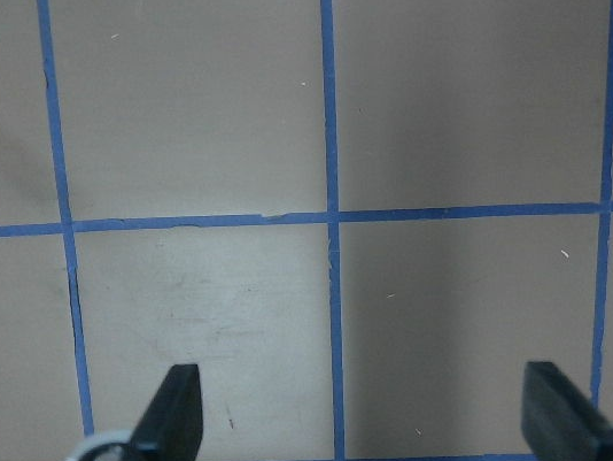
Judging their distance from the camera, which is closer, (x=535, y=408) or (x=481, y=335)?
(x=535, y=408)

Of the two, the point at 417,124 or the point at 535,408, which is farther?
the point at 417,124

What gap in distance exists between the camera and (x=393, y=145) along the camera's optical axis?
466 millimetres

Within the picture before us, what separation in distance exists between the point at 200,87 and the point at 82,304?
0.224 meters

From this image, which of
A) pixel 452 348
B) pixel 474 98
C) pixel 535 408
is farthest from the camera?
pixel 452 348

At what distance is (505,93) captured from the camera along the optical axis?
1.492 ft

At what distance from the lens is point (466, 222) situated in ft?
1.546

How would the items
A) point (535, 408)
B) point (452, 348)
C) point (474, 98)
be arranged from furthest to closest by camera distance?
1. point (452, 348)
2. point (474, 98)
3. point (535, 408)

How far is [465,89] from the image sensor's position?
456 mm

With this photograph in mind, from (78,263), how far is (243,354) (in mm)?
171

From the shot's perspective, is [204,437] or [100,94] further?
[204,437]

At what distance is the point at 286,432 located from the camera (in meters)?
0.507

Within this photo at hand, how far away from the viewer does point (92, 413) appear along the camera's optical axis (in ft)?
1.684

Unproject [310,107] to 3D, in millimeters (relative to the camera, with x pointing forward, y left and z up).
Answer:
(465, -4, 106)

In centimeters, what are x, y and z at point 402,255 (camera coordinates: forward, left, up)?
(47.8, -8.6, -2.3)

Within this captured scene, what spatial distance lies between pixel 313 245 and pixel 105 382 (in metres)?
0.237

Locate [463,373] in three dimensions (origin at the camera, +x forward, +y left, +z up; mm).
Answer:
(490, -145, -132)

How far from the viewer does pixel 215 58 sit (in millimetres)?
463

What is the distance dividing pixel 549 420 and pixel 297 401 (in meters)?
0.401

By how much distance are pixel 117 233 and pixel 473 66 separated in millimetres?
344

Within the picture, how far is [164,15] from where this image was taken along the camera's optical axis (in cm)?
46.1

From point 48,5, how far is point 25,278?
240 millimetres

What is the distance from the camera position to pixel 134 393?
50.8 cm
